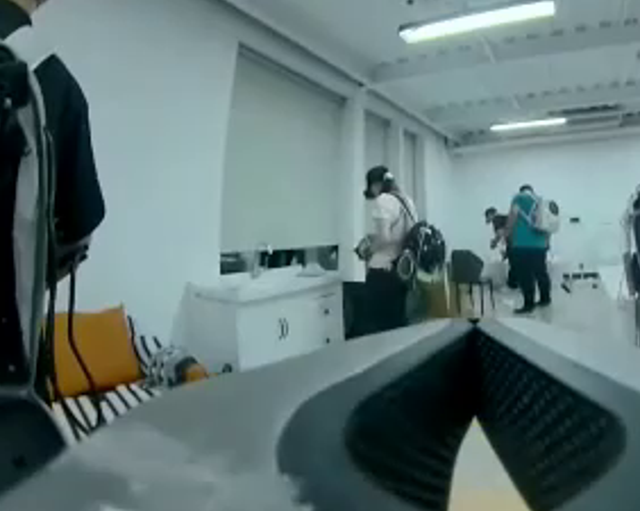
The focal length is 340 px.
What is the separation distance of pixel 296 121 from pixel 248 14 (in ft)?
3.268

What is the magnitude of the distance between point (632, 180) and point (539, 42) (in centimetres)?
270.3

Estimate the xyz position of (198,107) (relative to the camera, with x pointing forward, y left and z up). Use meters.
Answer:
(2.219, 0.837, 0.893)

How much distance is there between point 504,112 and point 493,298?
248.0 centimetres

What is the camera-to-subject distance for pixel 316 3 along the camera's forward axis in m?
2.247

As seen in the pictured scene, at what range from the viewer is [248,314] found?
6.823 feet

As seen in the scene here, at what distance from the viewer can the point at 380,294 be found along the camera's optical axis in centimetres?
213.0

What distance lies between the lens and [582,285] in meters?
4.047

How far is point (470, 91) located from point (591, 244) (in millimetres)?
2719

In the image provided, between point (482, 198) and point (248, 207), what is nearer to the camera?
point (248, 207)

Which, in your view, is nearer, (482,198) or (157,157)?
(157,157)

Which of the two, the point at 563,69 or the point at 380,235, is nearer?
the point at 380,235

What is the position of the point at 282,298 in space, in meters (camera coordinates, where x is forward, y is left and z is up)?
(2.269, 0.227, -0.260)

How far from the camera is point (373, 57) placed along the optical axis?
3060 mm

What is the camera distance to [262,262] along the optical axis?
282.4cm

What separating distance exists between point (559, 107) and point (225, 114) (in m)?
3.695

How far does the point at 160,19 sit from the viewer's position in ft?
6.188

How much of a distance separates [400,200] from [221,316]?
123.0 centimetres

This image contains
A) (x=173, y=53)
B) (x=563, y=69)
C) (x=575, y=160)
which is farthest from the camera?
(x=575, y=160)

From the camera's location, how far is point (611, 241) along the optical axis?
357.3 cm

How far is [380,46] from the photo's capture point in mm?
2815

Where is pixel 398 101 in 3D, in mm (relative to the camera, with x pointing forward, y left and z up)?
(3831, -860, 1840)

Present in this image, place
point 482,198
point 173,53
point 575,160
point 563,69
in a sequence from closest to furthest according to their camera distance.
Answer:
point 173,53
point 563,69
point 575,160
point 482,198
